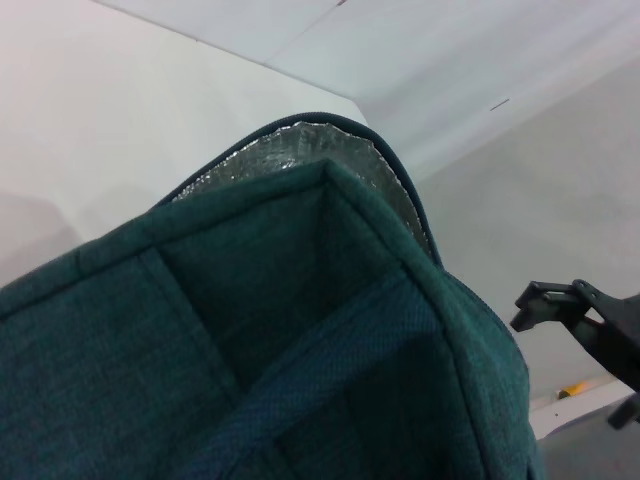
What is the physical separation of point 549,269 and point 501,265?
10.7 cm

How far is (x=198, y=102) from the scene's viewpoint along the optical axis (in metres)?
0.507

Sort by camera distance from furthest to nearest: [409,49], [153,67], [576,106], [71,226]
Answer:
[576,106], [409,49], [153,67], [71,226]

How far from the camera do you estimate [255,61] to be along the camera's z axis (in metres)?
0.619

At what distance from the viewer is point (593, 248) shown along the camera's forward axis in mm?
1409

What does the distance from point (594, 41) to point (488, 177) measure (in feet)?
1.501

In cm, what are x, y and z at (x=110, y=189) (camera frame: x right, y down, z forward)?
(-12.2, -3.2, 36.9)

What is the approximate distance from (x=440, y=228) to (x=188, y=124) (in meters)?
1.117

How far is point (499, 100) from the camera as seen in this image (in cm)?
112.6

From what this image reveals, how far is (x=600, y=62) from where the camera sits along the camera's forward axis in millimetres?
1170

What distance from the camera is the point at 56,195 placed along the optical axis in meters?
0.331

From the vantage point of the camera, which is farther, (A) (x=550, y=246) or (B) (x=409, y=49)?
(A) (x=550, y=246)

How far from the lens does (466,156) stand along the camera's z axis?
1.451 m

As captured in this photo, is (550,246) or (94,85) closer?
(94,85)

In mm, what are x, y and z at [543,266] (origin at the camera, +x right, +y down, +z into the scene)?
(544, 58, 1451)

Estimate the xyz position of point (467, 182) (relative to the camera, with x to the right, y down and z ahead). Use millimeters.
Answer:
(368, -143, 1462)

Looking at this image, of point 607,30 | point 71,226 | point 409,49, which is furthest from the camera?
point 607,30

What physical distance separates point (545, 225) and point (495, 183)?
0.492ft

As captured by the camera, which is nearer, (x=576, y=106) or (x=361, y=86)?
(x=361, y=86)

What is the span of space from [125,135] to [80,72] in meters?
0.048

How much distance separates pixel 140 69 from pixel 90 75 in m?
0.059

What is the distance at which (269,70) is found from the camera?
0.666m

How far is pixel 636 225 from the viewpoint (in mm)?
1370
